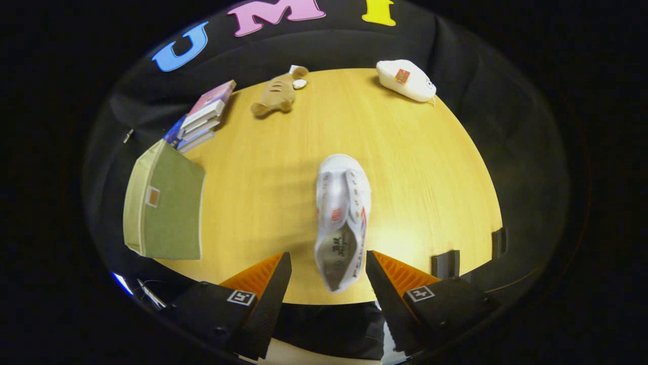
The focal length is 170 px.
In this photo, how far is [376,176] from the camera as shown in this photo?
310 millimetres

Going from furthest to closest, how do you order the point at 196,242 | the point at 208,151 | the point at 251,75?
the point at 251,75, the point at 208,151, the point at 196,242

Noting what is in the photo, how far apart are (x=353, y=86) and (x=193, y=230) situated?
65.5 centimetres

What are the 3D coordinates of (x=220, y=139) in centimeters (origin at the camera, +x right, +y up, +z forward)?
(-33.6, 17.7, 41.4)

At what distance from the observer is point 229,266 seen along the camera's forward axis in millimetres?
271

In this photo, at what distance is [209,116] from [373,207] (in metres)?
0.523

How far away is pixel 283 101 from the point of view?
1.246ft

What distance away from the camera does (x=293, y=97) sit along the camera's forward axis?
409mm

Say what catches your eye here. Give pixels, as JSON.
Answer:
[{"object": "storage box", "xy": [164, 208]}]

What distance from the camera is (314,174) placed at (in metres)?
0.325

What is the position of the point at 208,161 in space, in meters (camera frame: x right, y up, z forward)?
(-0.348, 0.092, 0.385)

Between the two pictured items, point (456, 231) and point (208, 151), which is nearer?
point (456, 231)

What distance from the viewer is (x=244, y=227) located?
0.989ft

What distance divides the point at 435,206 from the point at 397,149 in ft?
0.514

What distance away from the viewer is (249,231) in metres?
0.298

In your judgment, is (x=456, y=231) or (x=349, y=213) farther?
(x=456, y=231)

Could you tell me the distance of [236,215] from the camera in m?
0.313

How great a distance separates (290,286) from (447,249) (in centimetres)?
30.3
